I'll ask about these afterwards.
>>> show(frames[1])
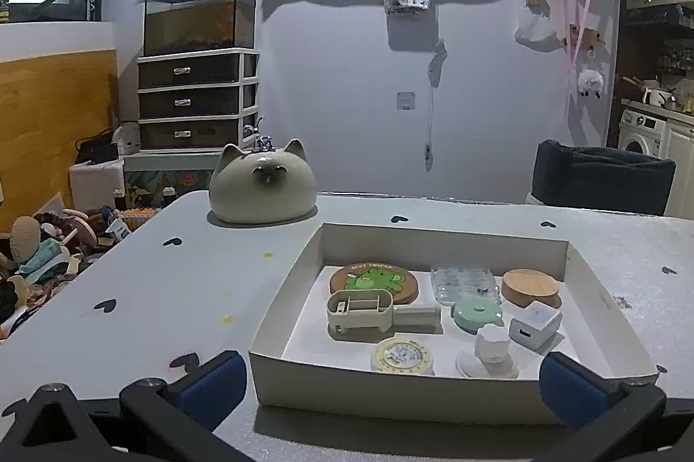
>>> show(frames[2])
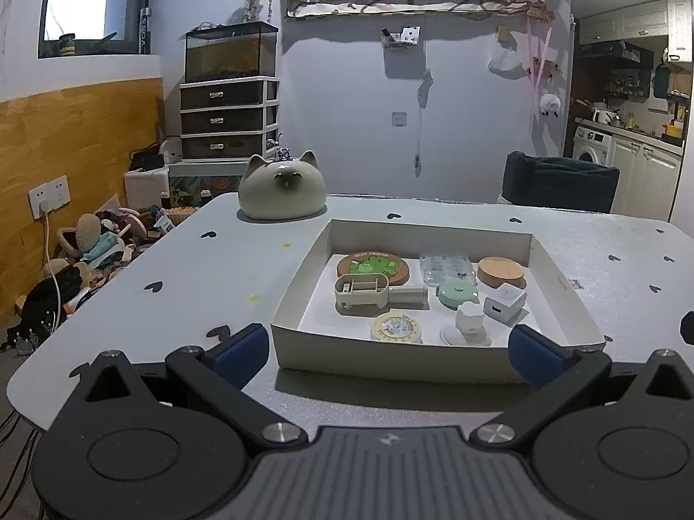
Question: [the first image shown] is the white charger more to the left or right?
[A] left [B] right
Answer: B

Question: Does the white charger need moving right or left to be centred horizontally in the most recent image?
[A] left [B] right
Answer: A

